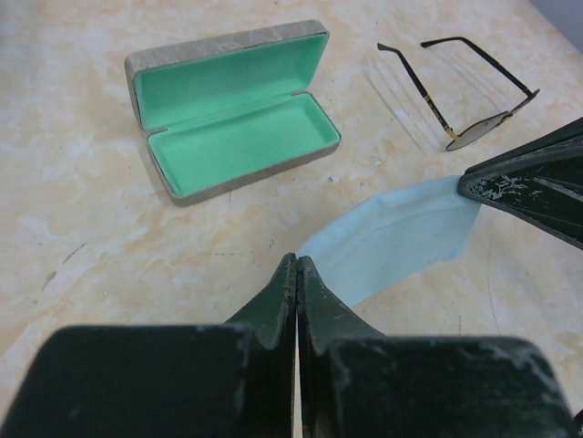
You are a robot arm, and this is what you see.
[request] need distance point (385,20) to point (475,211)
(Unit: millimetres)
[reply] 353 millimetres
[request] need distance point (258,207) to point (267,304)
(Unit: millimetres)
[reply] 205 millimetres
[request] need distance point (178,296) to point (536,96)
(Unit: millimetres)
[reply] 500 millimetres
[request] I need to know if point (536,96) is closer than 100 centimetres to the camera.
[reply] yes
